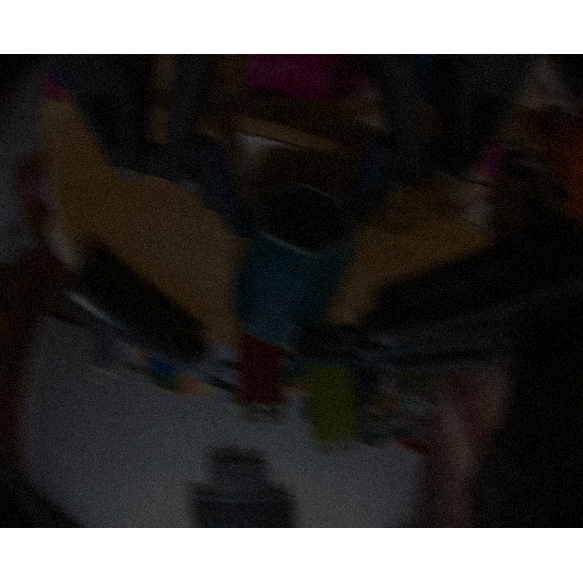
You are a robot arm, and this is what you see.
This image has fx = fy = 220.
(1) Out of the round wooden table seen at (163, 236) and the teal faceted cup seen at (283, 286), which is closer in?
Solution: The teal faceted cup
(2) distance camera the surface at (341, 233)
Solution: Around 9.0 centimeters
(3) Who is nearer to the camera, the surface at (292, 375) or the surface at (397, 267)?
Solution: The surface at (397, 267)
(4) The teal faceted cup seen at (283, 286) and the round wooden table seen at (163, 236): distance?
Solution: Around 12.7 centimeters
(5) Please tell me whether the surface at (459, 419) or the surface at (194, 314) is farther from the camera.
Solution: The surface at (459, 419)
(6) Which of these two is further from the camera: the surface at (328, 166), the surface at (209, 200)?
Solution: The surface at (328, 166)
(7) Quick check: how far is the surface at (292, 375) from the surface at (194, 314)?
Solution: Around 64.3 centimeters
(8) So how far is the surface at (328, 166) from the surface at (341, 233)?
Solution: Around 6.3 centimeters
